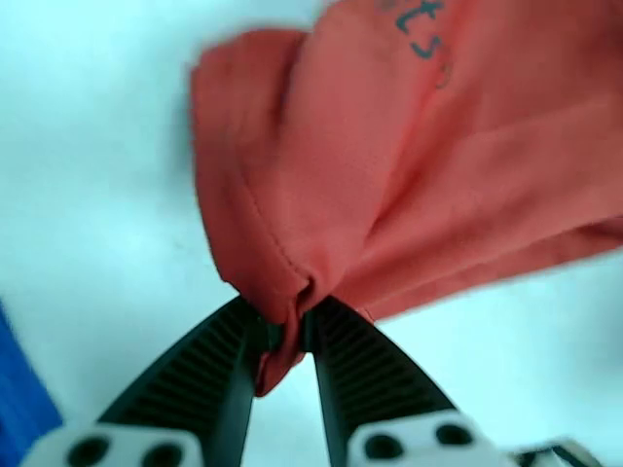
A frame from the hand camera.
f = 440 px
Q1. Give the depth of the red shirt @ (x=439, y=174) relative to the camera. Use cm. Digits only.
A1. 17.3

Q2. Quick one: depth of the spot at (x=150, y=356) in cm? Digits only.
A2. 23.0

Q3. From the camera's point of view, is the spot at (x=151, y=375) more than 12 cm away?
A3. No.

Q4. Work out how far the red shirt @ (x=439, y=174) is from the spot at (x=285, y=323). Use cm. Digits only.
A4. 9.0

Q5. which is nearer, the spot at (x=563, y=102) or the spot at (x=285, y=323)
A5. spot at (x=285, y=323)

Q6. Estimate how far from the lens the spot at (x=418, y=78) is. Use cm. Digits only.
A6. 15.4

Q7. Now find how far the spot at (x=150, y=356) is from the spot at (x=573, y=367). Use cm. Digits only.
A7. 22.4

